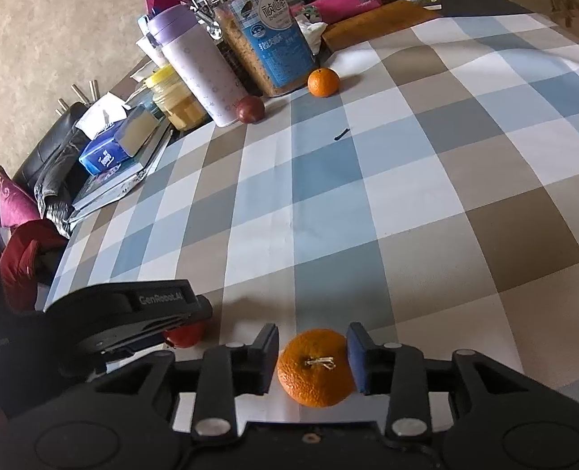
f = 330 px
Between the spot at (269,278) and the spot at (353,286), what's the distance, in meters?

0.07 m.

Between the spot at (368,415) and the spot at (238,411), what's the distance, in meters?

0.08 m.

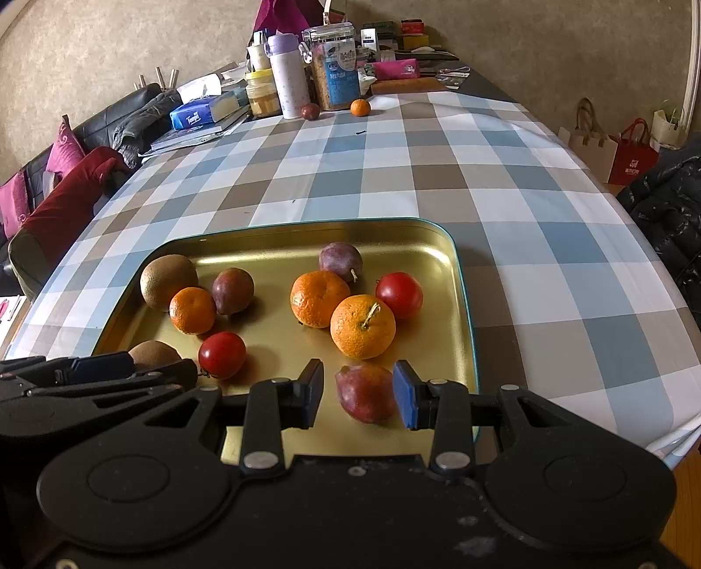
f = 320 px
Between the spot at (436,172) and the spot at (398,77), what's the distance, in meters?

0.51 m.

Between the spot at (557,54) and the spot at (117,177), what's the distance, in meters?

2.04 m.

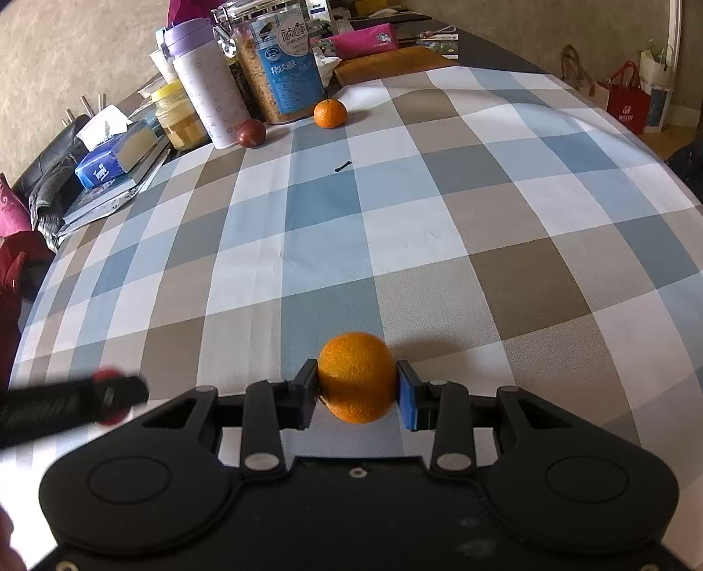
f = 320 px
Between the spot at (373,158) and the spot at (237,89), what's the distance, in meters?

0.23 m.

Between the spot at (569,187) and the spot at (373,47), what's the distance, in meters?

0.45 m.

